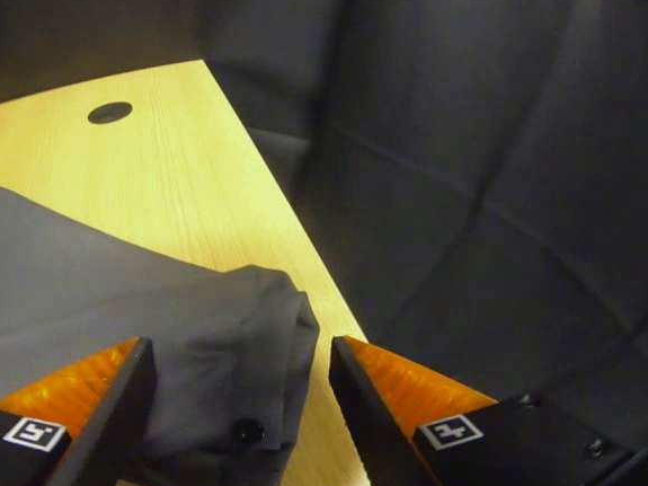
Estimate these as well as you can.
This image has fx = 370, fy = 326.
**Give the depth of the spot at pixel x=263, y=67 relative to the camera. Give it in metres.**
0.458 m

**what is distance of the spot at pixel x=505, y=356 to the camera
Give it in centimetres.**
41.8 cm

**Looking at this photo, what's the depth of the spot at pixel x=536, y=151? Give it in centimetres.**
31.8 cm

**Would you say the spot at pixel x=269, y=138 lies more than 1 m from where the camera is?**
no

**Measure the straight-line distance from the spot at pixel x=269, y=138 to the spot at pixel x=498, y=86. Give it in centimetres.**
36.2 cm

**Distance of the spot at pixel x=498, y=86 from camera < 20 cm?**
no

